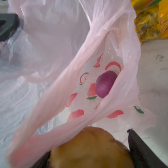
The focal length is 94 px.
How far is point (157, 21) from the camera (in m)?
0.218
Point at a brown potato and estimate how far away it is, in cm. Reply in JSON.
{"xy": [91, 149], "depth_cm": 6.4}
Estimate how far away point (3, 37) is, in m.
0.113
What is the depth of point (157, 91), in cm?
21.0
